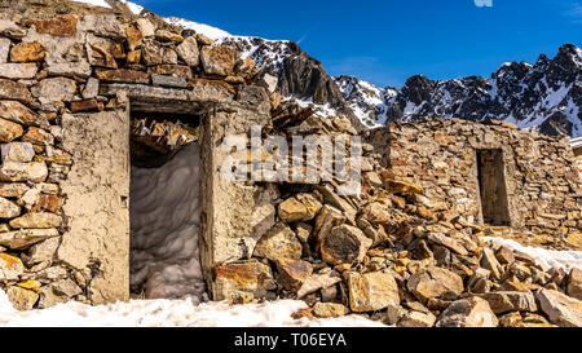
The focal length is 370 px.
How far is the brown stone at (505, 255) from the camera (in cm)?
392.2
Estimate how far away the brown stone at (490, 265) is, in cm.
372.3
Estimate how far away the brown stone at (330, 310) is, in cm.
314.7
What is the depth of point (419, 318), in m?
2.945
